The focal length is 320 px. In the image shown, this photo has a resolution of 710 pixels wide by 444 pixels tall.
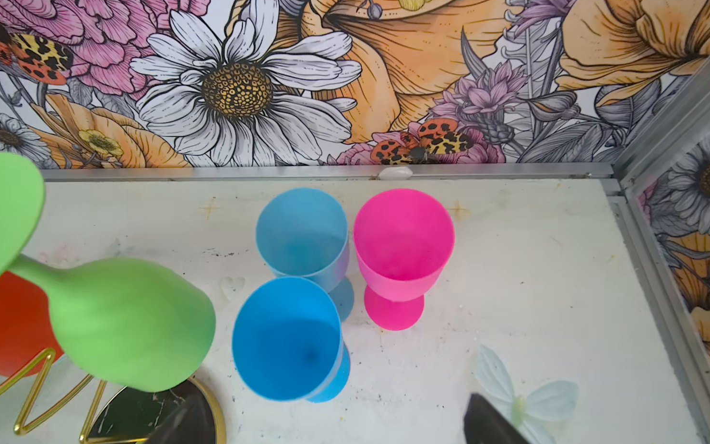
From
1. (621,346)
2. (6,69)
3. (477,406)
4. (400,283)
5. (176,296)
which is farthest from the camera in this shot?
(6,69)

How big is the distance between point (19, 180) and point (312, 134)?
38.8 centimetres

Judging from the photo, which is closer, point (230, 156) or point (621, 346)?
point (621, 346)

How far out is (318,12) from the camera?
351 millimetres

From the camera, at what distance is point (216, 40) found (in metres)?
0.377

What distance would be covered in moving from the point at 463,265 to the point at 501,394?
14.4 centimetres

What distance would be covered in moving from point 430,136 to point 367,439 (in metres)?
0.382

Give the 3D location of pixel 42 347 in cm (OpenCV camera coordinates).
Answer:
(-24.6, 9.2, 23.5)

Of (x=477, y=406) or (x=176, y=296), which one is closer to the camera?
(x=477, y=406)

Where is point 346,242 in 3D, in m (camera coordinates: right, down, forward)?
(-0.008, 0.017, 0.272)

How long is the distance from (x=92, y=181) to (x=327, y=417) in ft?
1.783

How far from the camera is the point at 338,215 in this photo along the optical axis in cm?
29.5

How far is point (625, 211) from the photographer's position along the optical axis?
0.483m

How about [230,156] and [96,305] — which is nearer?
[96,305]

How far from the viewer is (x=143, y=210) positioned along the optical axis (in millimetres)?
499

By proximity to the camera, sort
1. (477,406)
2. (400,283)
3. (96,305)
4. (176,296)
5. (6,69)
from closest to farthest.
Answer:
(477,406) → (96,305) → (176,296) → (400,283) → (6,69)

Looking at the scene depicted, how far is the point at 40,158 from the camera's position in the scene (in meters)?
0.560

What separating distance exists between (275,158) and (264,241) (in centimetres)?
28.8

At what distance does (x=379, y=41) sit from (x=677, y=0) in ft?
0.943

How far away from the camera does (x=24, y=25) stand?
0.364m

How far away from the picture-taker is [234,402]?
36.0 cm

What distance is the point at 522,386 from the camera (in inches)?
14.22

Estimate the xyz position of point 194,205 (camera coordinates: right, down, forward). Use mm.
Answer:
(-259, -24, 499)
